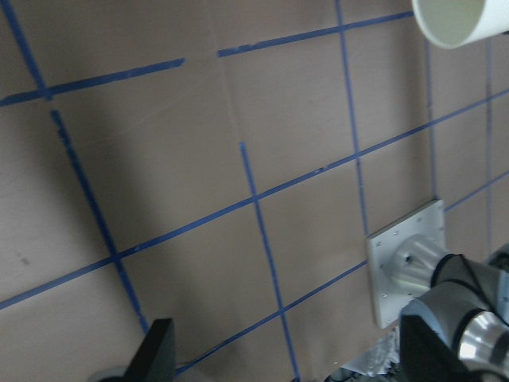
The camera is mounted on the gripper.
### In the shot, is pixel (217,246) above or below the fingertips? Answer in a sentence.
Pixel (217,246) appears above the fingertips in the shot.

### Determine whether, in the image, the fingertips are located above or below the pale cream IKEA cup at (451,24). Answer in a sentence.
In the image, the fingertips are below the pale cream IKEA cup at (451,24).

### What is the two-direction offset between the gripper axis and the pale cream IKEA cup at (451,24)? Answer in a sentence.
Slide 144 millimetres right and 177 millimetres up.

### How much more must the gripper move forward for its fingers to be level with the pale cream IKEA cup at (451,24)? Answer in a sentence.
It's 159 millimetres.

